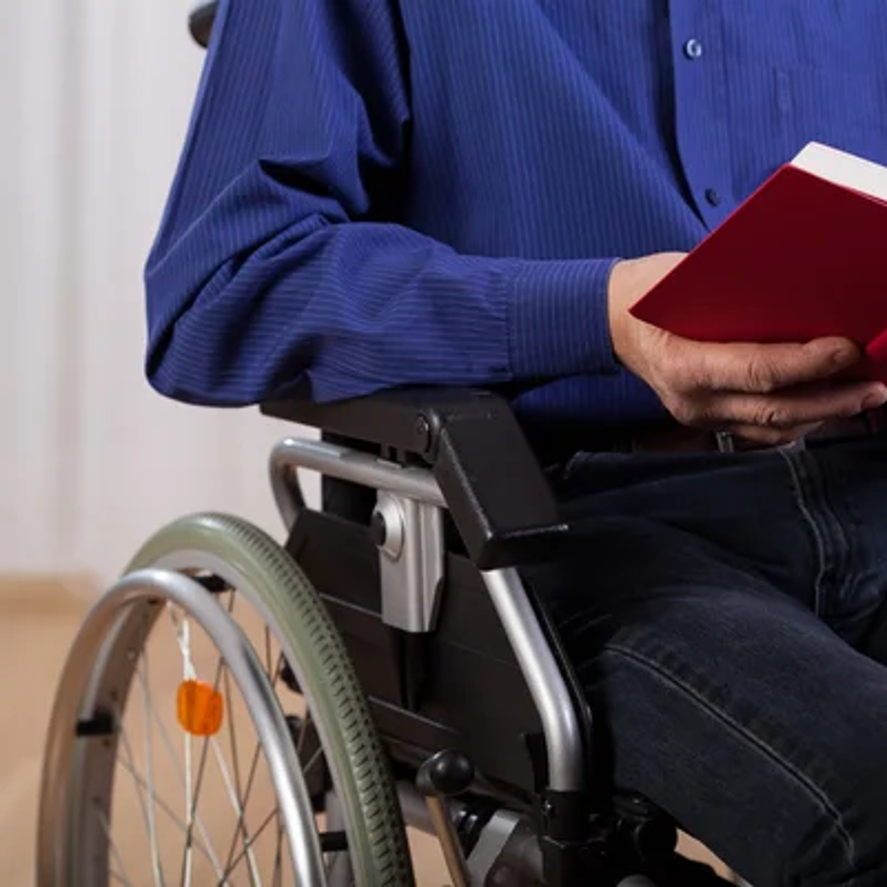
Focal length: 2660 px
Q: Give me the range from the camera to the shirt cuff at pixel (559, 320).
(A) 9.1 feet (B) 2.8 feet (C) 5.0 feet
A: (C)
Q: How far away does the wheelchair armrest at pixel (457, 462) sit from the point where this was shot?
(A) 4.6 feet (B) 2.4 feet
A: (A)
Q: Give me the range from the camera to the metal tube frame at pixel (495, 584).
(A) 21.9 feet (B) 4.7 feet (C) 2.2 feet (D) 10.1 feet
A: (B)
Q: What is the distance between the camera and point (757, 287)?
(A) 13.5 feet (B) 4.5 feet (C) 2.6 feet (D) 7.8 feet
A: (B)
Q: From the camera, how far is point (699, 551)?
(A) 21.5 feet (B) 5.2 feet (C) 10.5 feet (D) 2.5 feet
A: (B)
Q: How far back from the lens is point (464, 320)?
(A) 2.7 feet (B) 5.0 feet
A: (B)
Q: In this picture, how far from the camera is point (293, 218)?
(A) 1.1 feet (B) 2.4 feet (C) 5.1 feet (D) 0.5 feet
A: (C)
